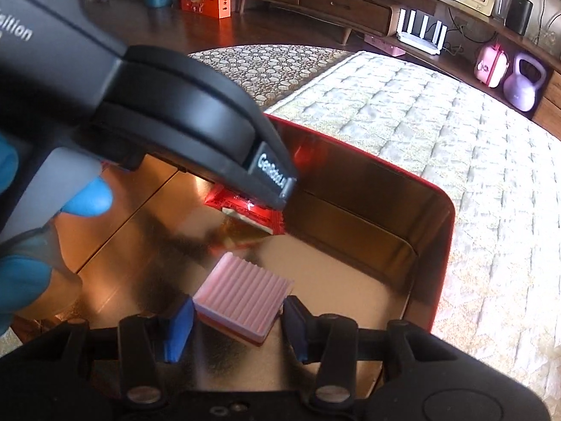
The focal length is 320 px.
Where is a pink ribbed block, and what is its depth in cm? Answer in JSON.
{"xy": [242, 296], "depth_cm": 16.8}
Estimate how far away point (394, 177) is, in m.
0.164
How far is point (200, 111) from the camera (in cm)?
6.8
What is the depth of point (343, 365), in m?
0.067
